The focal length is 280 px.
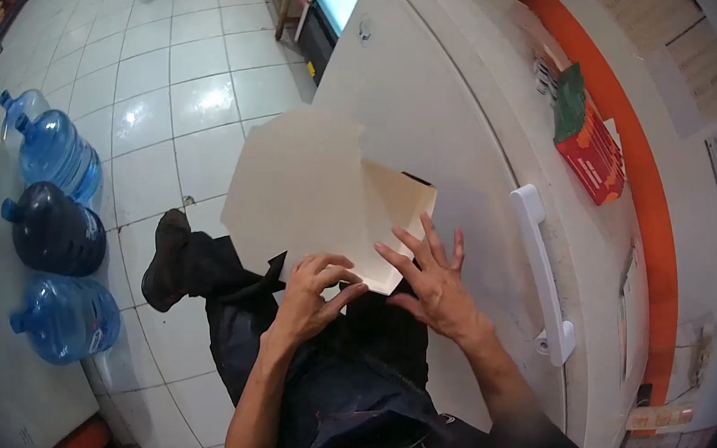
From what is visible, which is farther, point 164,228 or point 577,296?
point 164,228

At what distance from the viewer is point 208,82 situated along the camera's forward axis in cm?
100.6

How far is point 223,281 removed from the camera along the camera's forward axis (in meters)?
0.442

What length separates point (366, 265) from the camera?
0.455m

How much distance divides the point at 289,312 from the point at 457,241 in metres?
0.245

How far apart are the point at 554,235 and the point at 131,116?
1424 mm

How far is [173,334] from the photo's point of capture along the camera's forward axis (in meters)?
0.773

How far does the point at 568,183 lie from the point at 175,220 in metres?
0.752

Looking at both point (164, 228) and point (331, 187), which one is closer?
point (331, 187)

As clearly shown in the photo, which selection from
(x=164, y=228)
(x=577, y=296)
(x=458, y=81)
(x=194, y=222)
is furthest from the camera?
(x=194, y=222)

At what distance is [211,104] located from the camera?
989mm

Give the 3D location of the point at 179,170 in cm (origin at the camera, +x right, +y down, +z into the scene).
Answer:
(-68.7, -19.8, 89.3)

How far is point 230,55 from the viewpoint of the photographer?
1.073 meters

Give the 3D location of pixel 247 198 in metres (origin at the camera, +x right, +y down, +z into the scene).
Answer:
(-0.171, -0.039, 0.407)

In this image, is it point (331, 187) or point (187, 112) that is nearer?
point (331, 187)

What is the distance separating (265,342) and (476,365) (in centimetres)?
28.2

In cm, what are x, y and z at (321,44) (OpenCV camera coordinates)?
(-15.2, -74.7, 97.5)

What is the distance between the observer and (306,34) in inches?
40.43

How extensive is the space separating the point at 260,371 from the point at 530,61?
0.713 m

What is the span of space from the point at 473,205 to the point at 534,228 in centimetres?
15.1

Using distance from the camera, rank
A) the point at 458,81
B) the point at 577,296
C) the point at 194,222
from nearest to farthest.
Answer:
the point at 577,296
the point at 458,81
the point at 194,222

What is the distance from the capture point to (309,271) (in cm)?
36.8

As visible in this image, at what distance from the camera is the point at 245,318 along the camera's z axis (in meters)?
0.425
